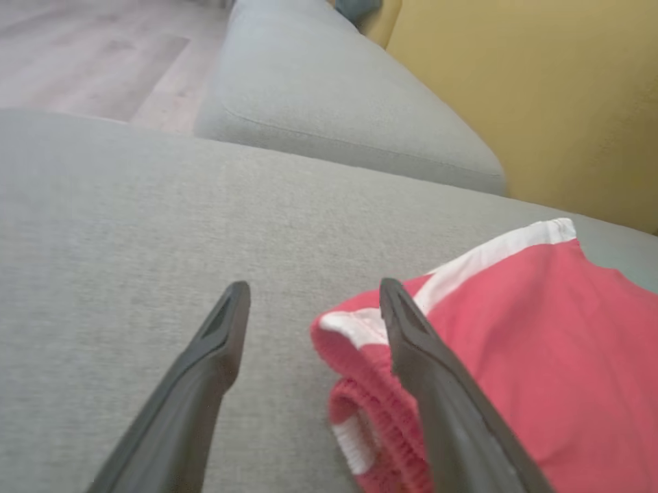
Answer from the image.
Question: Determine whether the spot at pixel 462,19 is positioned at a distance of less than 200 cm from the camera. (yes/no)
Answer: Yes.

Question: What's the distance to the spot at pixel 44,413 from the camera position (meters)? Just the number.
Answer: 0.114

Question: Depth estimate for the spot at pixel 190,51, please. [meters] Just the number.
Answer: 1.755

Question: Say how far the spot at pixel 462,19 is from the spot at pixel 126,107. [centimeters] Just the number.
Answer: 107.1

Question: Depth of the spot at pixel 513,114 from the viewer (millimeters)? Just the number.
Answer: 703

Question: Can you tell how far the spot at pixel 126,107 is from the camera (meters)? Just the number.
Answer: 1.103

